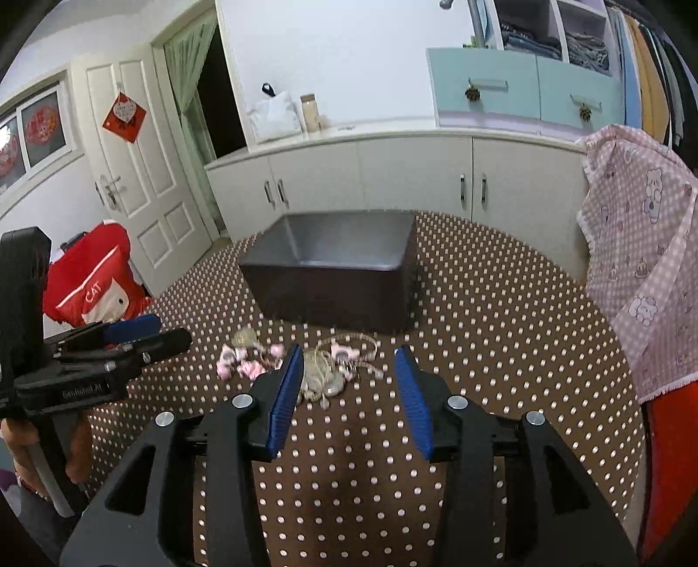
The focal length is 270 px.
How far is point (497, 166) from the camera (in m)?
0.679
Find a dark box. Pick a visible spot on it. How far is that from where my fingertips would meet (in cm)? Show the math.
Where the fingertips would meet: pixel (350, 360), depth: about 12.9 cm
Dark box: pixel (340, 271), depth: about 18.8 cm
Ahead = object depth - fingertip depth = 18.8 - 12.9 = 5.9 cm
Right of the fingertips: about -0.6 cm
Down from the fingertips: about -4.7 cm
Straight-line distance = sqrt(ahead^2 + right^2 + down^2) = sqrt(5.9^2 + (-0.6)^2 + (-4.7)^2) = 7.6 cm
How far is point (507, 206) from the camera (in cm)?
74.1
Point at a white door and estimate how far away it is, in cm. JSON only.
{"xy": [135, 188], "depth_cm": 131.4}
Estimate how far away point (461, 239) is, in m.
0.306
